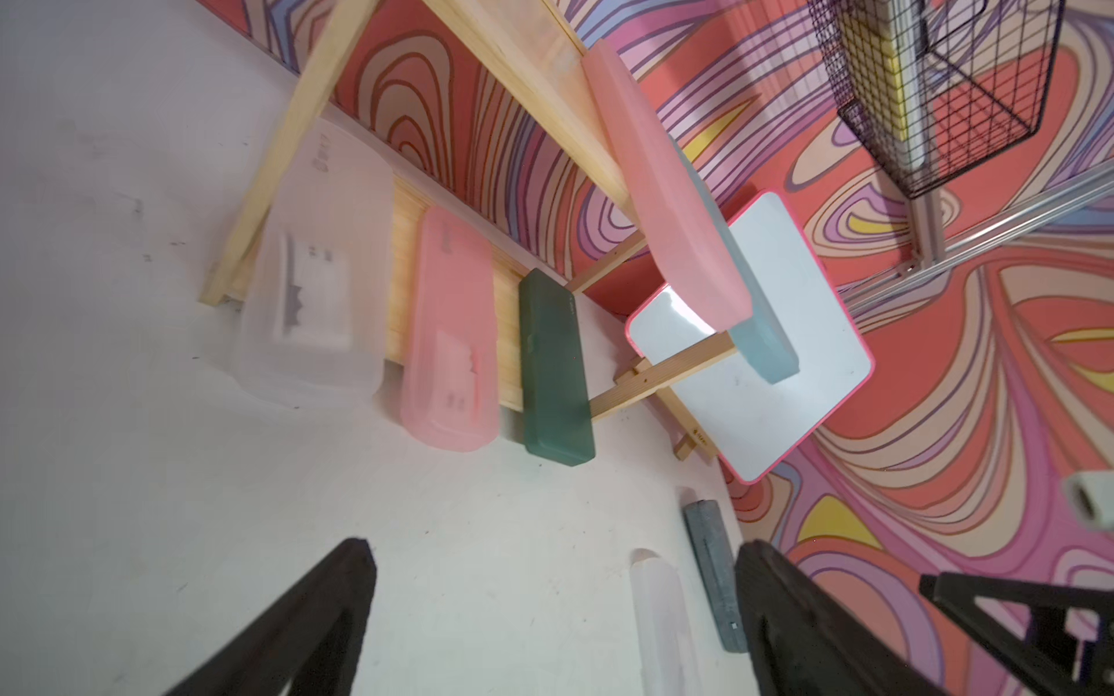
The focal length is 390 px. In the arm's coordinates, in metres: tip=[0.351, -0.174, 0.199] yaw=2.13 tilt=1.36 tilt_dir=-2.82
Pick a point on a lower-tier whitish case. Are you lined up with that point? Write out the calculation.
Lower-tier whitish case: at (314, 282)
Going straight down, the gripper lands at: (273, 657)
Gap right in the image ≈ -0.072 m, after correcting for the viewing angle (in raw pixels, the point is right of the landing spot)
Gap up in the image ≈ 0.161 m
Image right, in the arm's axes = (cos(yaw), sin(yaw)) = (cos(2.13), sin(2.13)) = (-0.531, 0.848)
Image up, in the arm's axes = (-sin(yaw), cos(yaw)) = (-0.848, -0.531)
Move = gap right · image right + gap up · image up = -0.072 · (-0.531, 0.848) + 0.161 · (-0.848, -0.531) = (-0.098, -0.147) m
Goal = tip + move = (0.351, -0.174) + (-0.098, -0.147) = (0.253, -0.321) m
Distance to move = √((-0.098)² + (-0.147)²) = 0.177 m
Lined up (within 0.02 m)? 0.177 ≥ 0.02, so no
